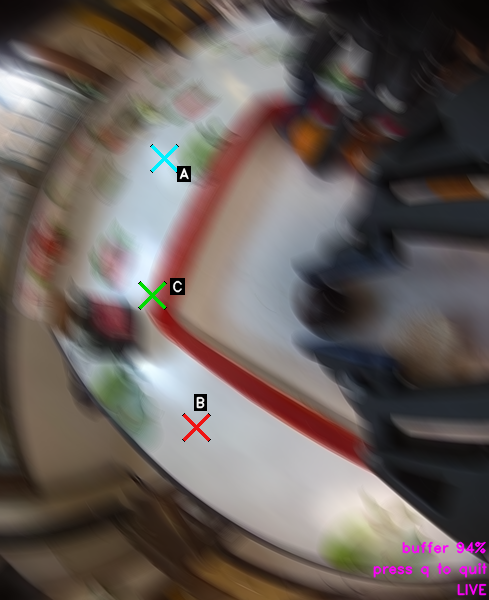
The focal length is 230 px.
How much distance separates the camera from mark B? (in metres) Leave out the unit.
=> 0.158
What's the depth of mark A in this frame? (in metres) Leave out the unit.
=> 0.234
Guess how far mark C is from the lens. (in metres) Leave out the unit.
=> 0.206
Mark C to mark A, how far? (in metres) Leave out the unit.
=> 0.183
